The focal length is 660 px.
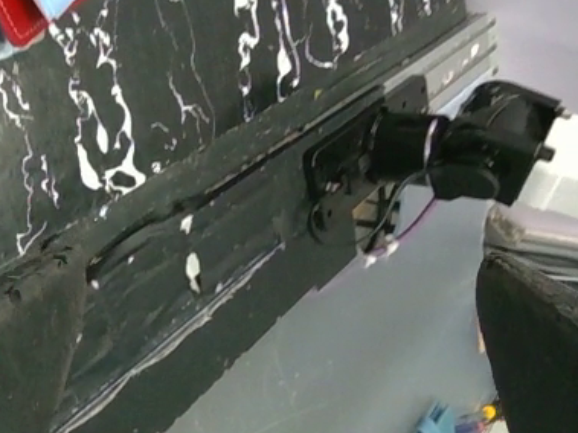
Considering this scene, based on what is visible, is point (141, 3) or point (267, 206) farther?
point (267, 206)

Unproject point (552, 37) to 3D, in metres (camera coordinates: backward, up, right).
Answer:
(-0.720, 0.199, 0.293)

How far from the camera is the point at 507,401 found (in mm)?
134

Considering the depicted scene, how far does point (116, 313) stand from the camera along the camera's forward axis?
1.247 ft

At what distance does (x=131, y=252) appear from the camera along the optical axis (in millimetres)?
385

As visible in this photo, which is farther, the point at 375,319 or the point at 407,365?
the point at 407,365

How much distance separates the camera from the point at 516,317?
126 mm

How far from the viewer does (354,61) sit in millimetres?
541

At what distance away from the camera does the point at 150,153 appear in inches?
14.94

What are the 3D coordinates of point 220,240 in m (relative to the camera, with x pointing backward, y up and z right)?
(-0.443, -0.015, -0.046)

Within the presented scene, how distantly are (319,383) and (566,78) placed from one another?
0.447 m

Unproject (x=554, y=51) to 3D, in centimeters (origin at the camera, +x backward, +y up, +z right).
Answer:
(-72.7, 18.5, 29.7)

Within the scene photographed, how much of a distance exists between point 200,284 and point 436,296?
389 millimetres

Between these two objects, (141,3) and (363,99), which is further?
(363,99)

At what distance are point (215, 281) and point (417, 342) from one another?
0.349 metres

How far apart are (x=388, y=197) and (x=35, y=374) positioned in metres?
0.499

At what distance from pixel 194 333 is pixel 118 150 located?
0.136 m

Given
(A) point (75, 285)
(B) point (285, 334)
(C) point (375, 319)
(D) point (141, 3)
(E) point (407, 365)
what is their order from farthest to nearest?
1. (E) point (407, 365)
2. (C) point (375, 319)
3. (B) point (285, 334)
4. (D) point (141, 3)
5. (A) point (75, 285)

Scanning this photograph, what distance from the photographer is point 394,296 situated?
661 millimetres

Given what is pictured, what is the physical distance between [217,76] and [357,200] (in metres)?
0.194

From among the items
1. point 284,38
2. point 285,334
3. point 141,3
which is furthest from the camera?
point 285,334

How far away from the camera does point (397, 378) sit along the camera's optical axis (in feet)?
2.270

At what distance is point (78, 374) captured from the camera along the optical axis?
0.364m
